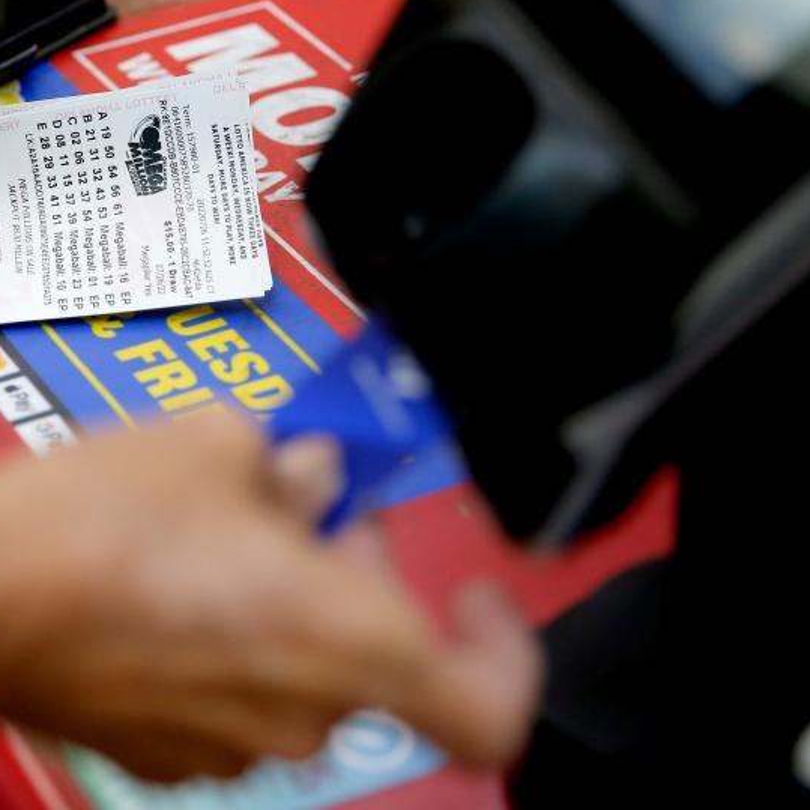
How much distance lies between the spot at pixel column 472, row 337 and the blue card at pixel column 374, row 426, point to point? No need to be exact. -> 4 cm
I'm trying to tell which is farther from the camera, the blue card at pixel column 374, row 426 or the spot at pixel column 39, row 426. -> the spot at pixel column 39, row 426
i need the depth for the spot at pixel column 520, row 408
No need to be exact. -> 62 cm
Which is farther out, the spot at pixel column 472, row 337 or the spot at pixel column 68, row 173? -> the spot at pixel column 68, row 173
